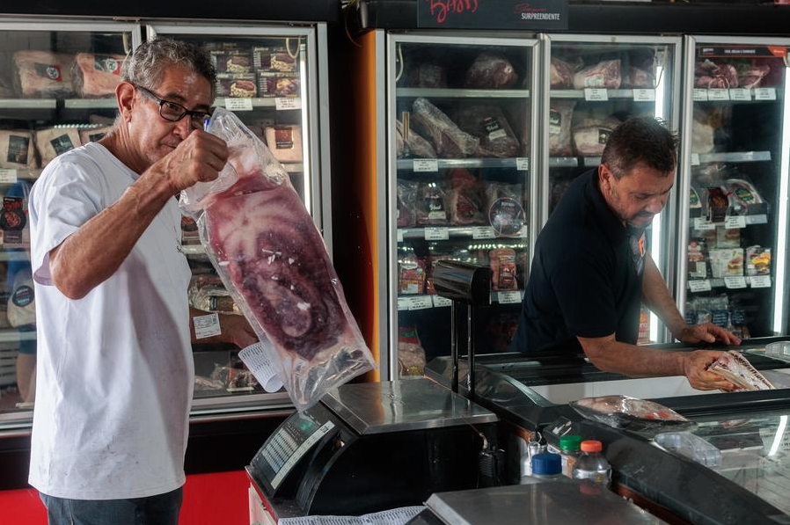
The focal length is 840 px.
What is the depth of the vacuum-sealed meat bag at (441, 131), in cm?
392.8
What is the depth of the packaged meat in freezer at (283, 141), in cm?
373.2
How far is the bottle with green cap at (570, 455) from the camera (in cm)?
144.2
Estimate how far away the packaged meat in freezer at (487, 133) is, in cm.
402.3
